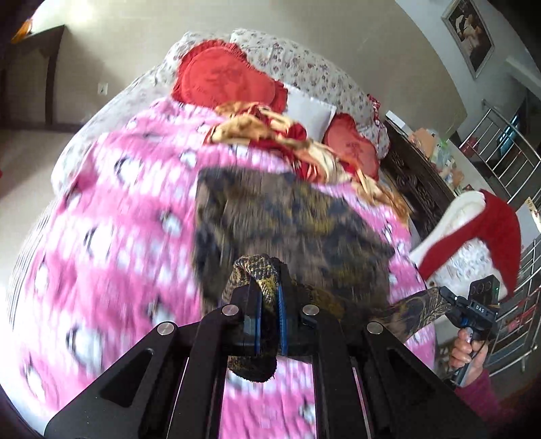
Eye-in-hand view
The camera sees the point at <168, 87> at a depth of sixty-four centimetres.
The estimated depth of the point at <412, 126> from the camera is one hundred forty centimetres.
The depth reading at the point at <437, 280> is sixty-seven centimetres.
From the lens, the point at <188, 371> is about five centimetres away.
